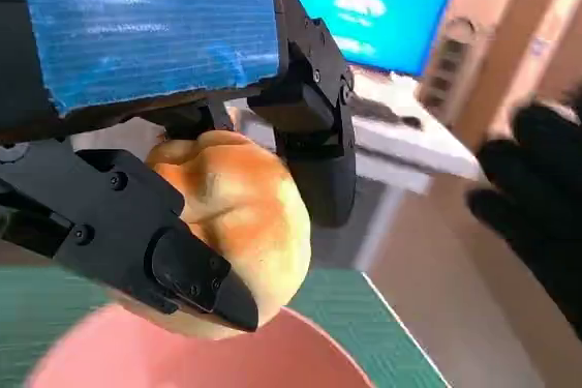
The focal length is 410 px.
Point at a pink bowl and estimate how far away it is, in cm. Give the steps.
Position in the image: (113, 349)
Edges: (54, 346), (338, 346)
Span in pixels = 338 - 54 = 284 px
Real span ≈ 17.8 cm
Distance = focal length × real span / span in pixels = 410 × 17.8 / 284 = 25.7 cm
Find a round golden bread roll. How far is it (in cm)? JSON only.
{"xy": [244, 209], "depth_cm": 13.1}
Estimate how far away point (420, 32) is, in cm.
127.1
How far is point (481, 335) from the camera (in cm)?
168.3
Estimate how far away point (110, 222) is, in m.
0.091
